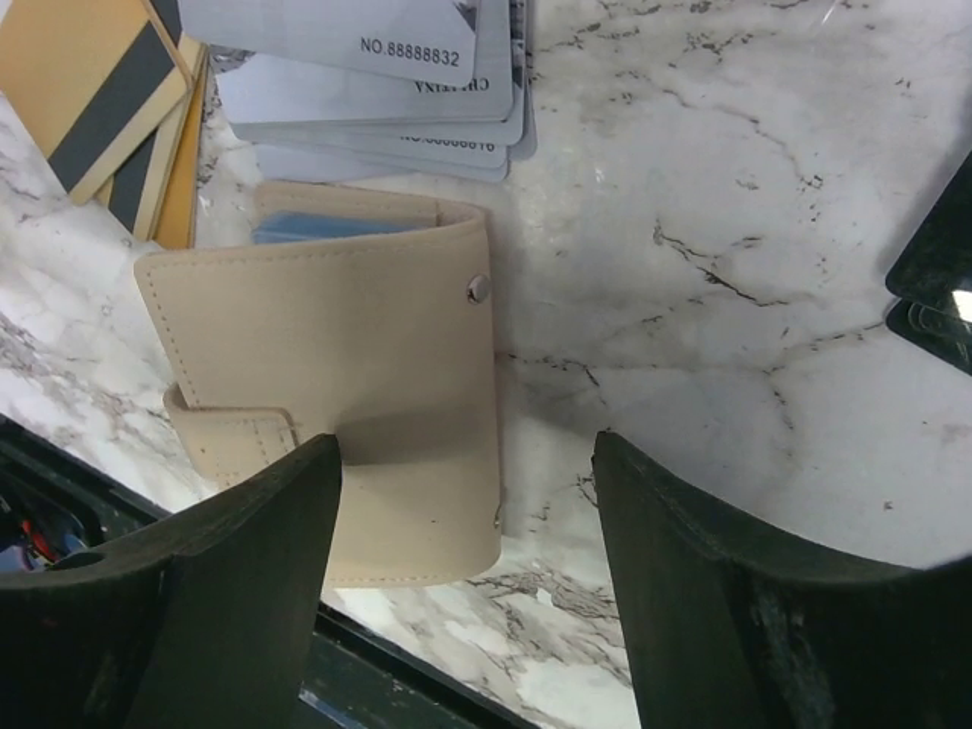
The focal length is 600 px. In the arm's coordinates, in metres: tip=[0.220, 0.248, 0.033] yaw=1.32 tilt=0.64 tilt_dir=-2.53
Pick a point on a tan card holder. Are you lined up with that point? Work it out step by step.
Tan card holder: pixel (356, 340)
Going straight down, the gripper lands at: (473, 438)
Offset right in the image ≈ -0.022 m
Offset up in the image ≈ 0.028 m
Image right, in the arm's axes = (cos(yaw), sin(yaw)) = (cos(1.32), sin(1.32)) = (0.248, 0.969)
Image up, in the arm's axes = (-sin(yaw), cos(yaw)) = (-0.969, 0.248)
Move = offset right × image right + offset up × image up = -0.022 × (0.248, 0.969) + 0.028 × (-0.969, 0.248) = (-0.033, -0.014) m
Goal = tip + move = (0.220, 0.248) + (-0.033, -0.014) = (0.187, 0.234) m
Length of the move = √((-0.033)² + (-0.014)²) = 0.036 m
Lined up (within 0.02 m)? 0.036 ≥ 0.02, so no
